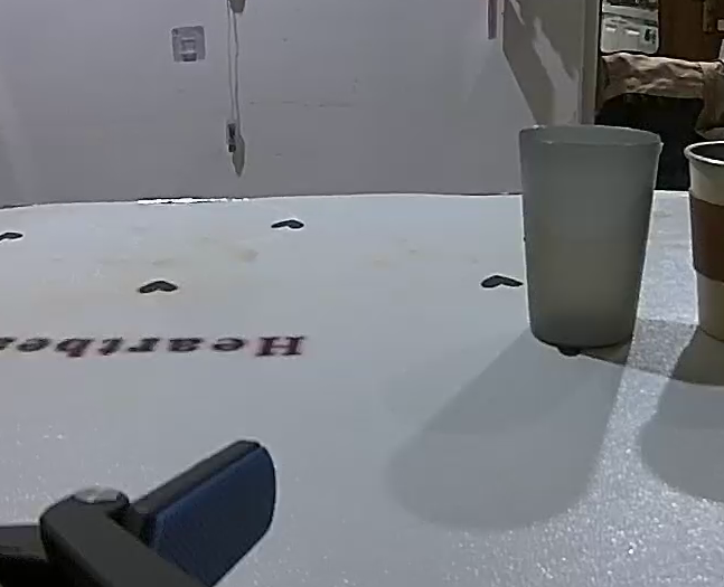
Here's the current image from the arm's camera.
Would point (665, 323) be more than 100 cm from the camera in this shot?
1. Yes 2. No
2

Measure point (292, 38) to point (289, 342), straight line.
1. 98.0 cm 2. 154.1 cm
1

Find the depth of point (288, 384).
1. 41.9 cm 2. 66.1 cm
1

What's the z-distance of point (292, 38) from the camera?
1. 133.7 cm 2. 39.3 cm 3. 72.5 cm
1

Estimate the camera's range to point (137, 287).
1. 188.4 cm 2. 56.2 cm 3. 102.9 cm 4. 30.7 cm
2

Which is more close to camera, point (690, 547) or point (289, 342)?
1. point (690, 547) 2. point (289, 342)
1

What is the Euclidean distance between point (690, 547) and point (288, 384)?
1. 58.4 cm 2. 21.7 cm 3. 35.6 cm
2

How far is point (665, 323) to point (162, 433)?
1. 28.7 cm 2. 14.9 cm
1

